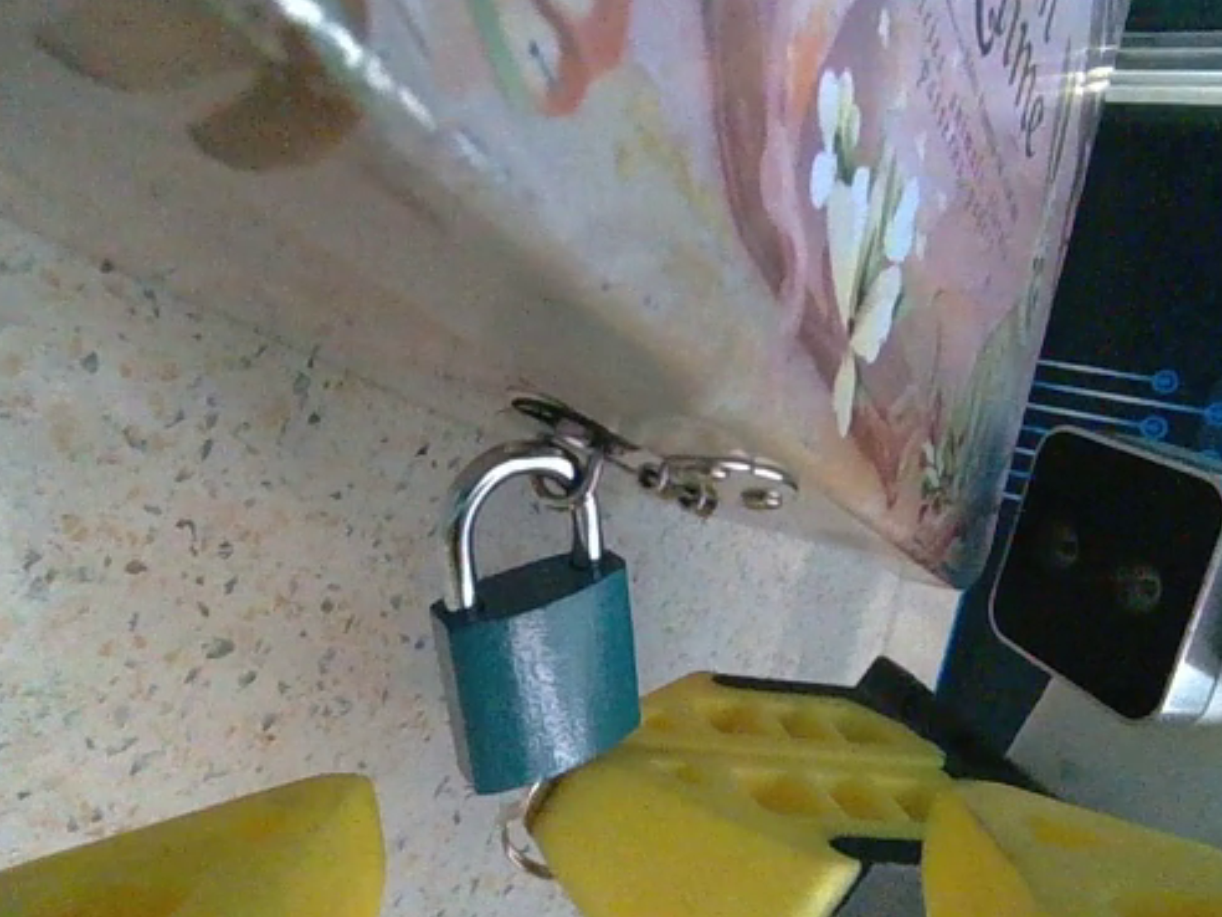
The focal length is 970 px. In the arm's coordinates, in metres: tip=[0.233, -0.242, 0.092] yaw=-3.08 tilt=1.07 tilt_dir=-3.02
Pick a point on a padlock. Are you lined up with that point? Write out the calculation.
Padlock: at (542, 662)
Spot straight below the gripper: (129, 607)
Gap right in the image ≈ 0.015 m
Gap up in the image ≈ 0.002 m
Image right, in the arm's axes = (cos(yaw), sin(yaw)) = (cos(-3.08), sin(-3.08)) = (-0.998, -0.062)
Image up, in the arm's axes = (-sin(yaw), cos(yaw)) = (0.062, -0.998)
Move = gap right · image right + gap up · image up = 0.015 · (-0.998, -0.062) + 0.002 · (0.062, -0.998) = (-0.015, -0.003) m
Target = tip + move = (0.233, -0.242) + (-0.015, -0.003) = (0.218, -0.245) m
Distance to move = √((-0.015)² + (-0.003)²) = 0.015 m
Lined up (within 0.02 m)? 0.015 < 0.02, so yes
